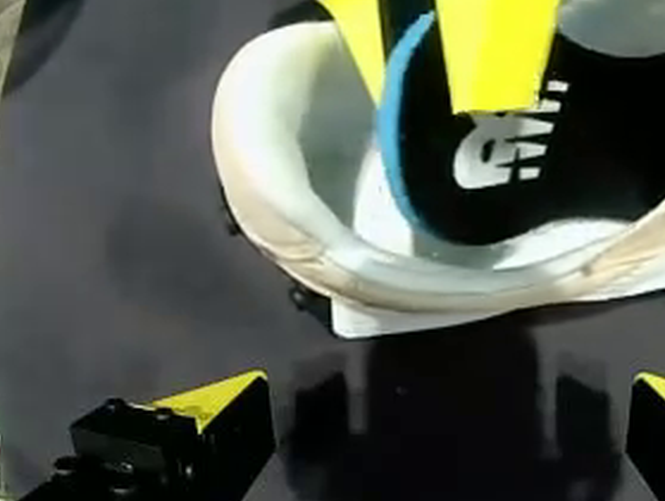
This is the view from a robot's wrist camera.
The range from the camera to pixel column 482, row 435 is 18.6 cm.
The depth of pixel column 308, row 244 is 10.7 cm.
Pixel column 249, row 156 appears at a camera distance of 9.5 cm.
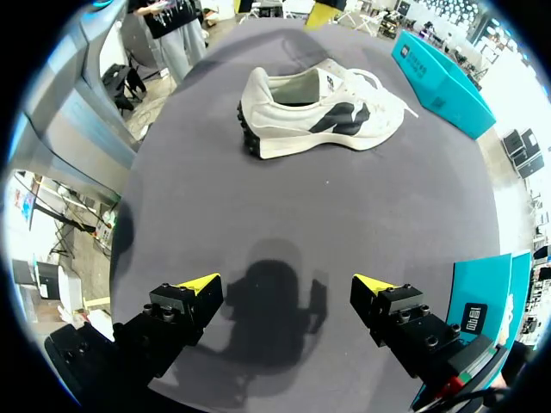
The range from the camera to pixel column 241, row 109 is 19.6 cm.
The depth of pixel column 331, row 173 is 25.8 cm.
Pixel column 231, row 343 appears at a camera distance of 19.0 cm.
